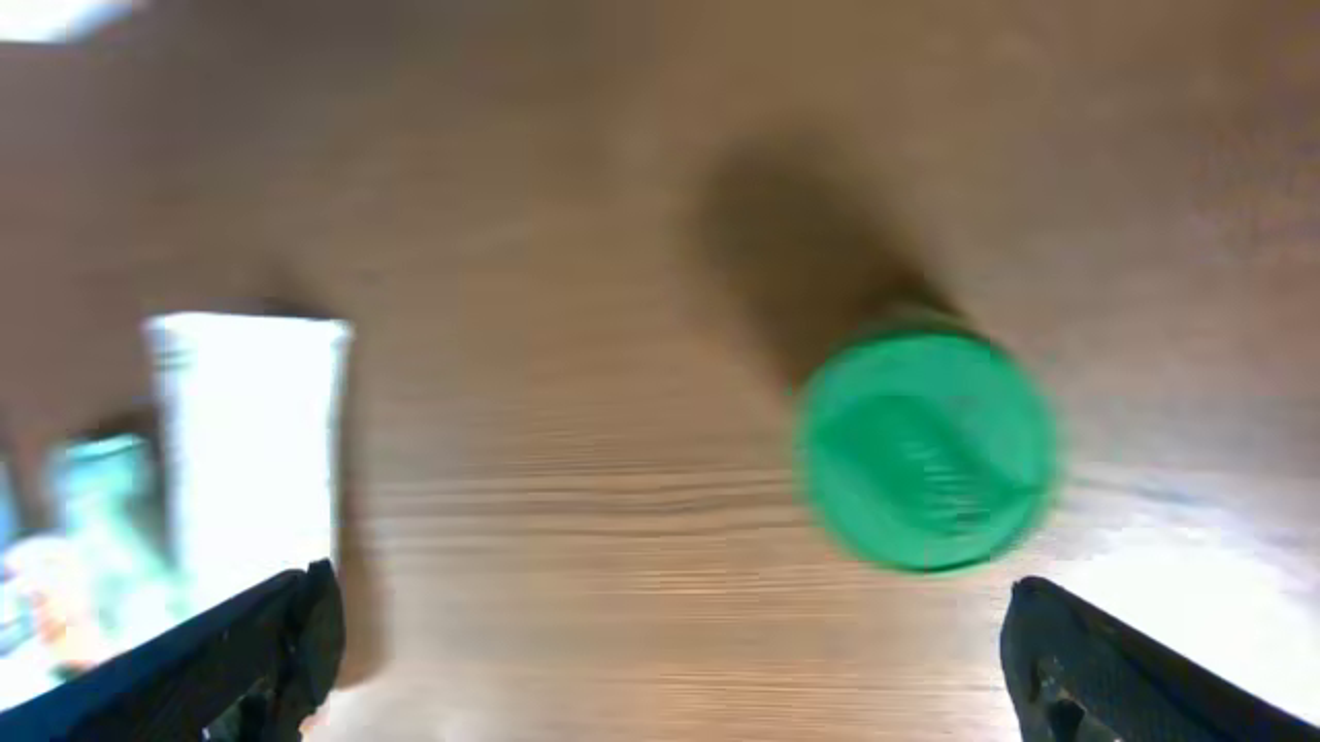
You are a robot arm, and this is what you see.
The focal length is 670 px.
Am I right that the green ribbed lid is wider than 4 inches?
No.
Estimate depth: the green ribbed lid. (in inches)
6.6 inches.
